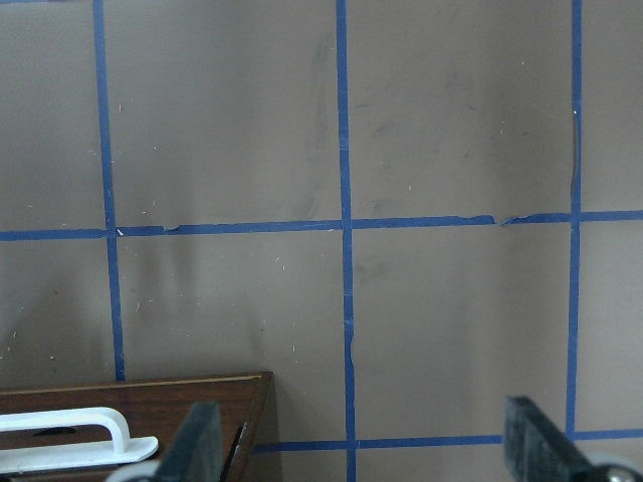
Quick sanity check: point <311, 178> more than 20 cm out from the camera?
yes
